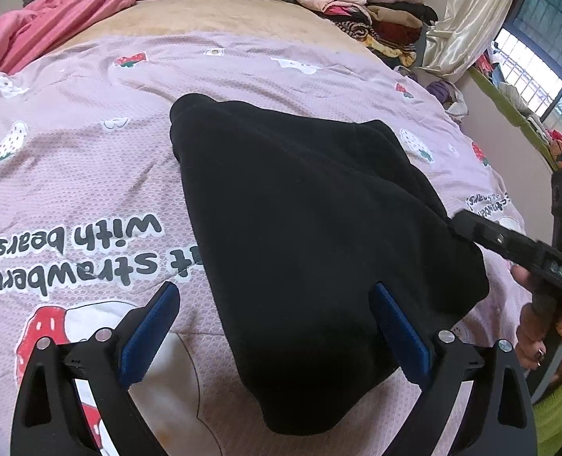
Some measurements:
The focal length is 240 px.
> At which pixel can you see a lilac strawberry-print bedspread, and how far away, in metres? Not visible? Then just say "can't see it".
(76, 134), 0.160 metres
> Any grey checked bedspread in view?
no
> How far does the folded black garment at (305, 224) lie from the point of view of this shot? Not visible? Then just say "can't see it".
From where the picture was taken, the folded black garment at (305, 224) is about 0.135 metres away.
